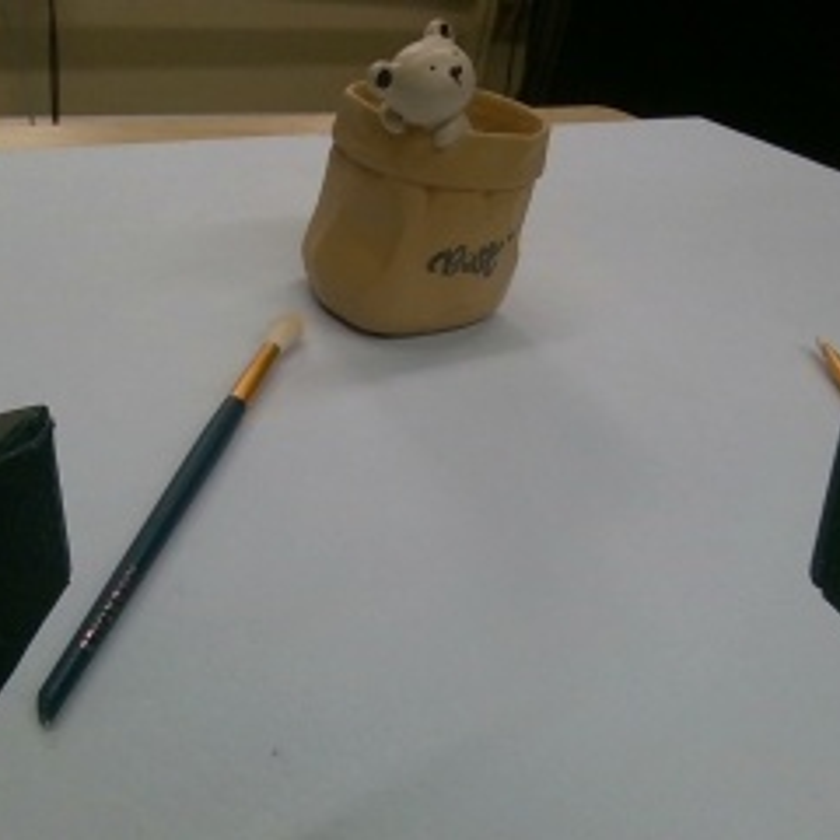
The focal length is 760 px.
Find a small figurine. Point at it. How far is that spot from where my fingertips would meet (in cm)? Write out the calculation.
Where the fingertips would meet: at (424, 470), depth ≈ 11.4 cm
Small figurine: at (425, 82), depth ≈ 22.8 cm
Ahead = object depth - fingertip depth = 22.8 - 11.4 = 11.4 cm
Right of the fingertips ≈ 1.0 cm
Down from the fingertips ≈ -10.9 cm
Straight-line distance = √(ahead² + right² + down²) = √(11.4² + 1.0² + (-10.9)²) = 15.8 cm
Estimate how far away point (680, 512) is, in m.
0.232
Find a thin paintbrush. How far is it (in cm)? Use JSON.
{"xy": [285, 327], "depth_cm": 27.1}
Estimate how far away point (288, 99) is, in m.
1.707
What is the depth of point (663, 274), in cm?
37.9
